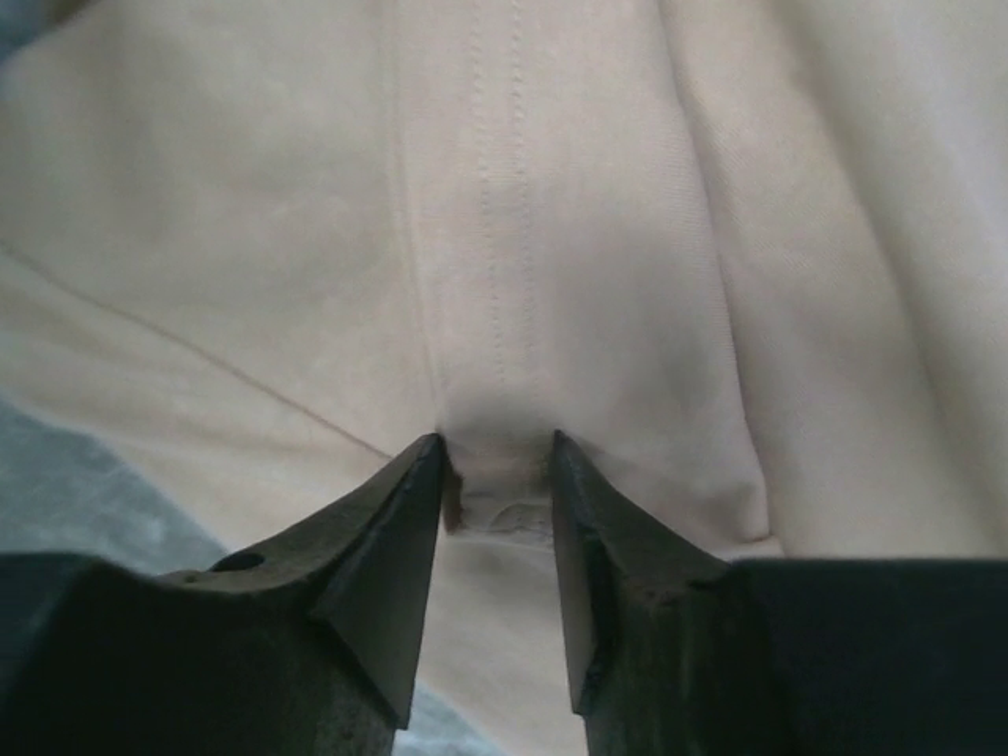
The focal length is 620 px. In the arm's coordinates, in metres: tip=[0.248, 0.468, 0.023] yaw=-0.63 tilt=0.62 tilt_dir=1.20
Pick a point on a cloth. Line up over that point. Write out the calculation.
Cloth: at (690, 235)
Going straight down, the gripper lands at: (494, 451)
Error right in the picture ≈ 0.040 m
Error up in the picture ≈ 0.052 m
Picture right, in the arm's axes = (cos(yaw), sin(yaw)) = (cos(-0.63), sin(-0.63)) = (0.808, -0.589)
Picture up, in the arm's axes = (-sin(yaw), cos(yaw)) = (0.589, 0.808)
Move = error right × picture right + error up × picture up = 0.040 × (0.808, -0.589) + 0.052 × (0.589, 0.808) = (0.063, 0.018) m
Goal = tip + move = (0.248, 0.468) + (0.063, 0.018) = (0.311, 0.486) m
Length of the move = √(0.063² + 0.018²) = 0.066 m
Lined up before moving (within 0.02 m)? 0.066 ≥ 0.02, so no
